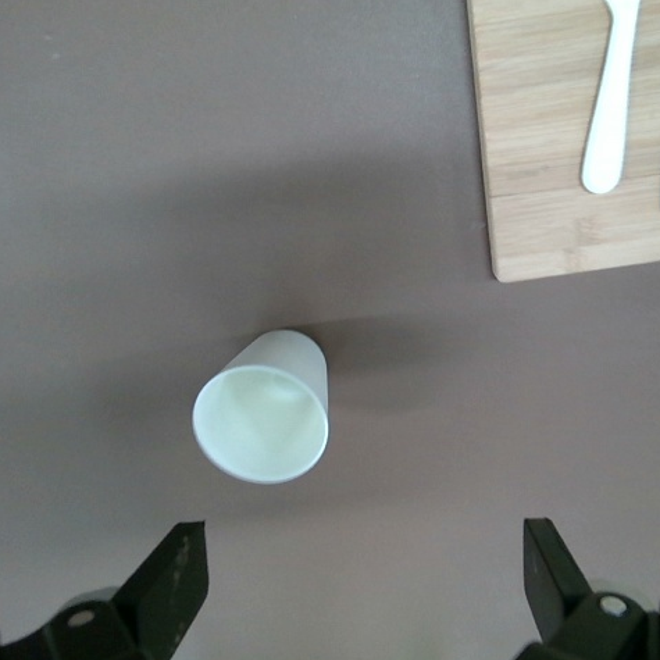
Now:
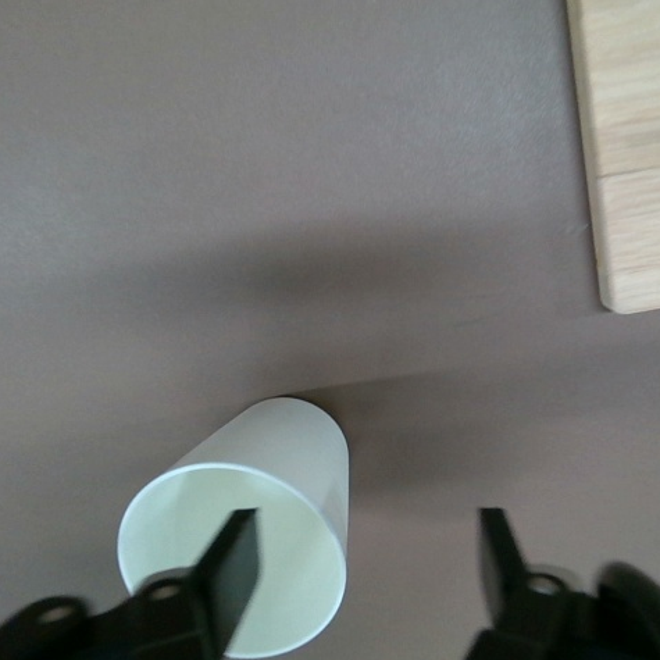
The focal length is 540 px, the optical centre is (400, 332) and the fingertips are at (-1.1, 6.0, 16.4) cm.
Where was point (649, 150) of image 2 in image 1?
[521, 182]
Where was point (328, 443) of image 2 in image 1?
[316, 358]
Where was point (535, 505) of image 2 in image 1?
[450, 404]
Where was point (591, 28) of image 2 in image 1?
[486, 105]
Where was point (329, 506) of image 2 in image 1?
[319, 392]
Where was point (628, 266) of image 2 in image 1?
[507, 252]
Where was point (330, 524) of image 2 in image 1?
[322, 399]
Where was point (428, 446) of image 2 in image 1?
[380, 364]
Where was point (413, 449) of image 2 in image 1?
[370, 366]
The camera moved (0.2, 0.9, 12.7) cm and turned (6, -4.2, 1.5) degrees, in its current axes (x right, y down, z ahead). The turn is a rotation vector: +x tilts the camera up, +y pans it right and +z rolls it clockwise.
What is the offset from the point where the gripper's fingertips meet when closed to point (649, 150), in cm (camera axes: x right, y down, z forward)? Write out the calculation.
In image 1: (521, 182)
Lens distortion: small
Corrected for the turn = (521, 182) rotated by (-6, 4.2, -1.5) degrees = (557, 236)
Shift in x = 557 - 649 = -92 px
Pixels from centre = 557 - 400 = 157 px
Depth = (focal length * move right - pixels from centre * move ahead) / shift = (540 * 0.2 - 157 * 12.7) / (-92) = (108 - 1993.9) / (-92) = -1885.9 / (-92) = 20.5 cm
Right of the camera ≈ 9.5 cm
Down from the camera ≈ -7.0 cm
Offset = (right, down, depth) - fingertips = (9.5, -7.0, 20.5) - (-1.1, 6.0, 16.4) = (10.6, -13.0, 4.1) cm
Is that point where the fingertips would close? no
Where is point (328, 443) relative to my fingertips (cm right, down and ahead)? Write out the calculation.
In image 1: (316, 358)
Lens distortion: small
Corrected for the turn = (316, 358) rotated by (-6, 4.2, -1.5) degrees = (357, 416)
Shift in x = 357 - 328 = 29 px
Pixels from centre = 357 - 400 = -43 px
Depth = (focal length * move right - pixels from centre * move ahead) / shift = (540 * 0.2 - (-43) * 12.7) / 29 = (108 - (-546.1)) / 29 = 654.1 / 29 = 22.6 cm
Right of the camera = (x - centre x) * depth / focal length = (328 - 400) * 22.6 / 540 = -3.0 cm
Down from the camera = (y - centre y) * depth / focal length = (443 - 332) * 22.6 / 540 = 4.6 cm
Offset = (right, down, depth) - fingertips = (-3.0, 4.6, 22.6) - (-1.1, 6.0, 16.4) = (-1.9, -1.4, 6.2) cm
Is that point where the fingertips would close? no
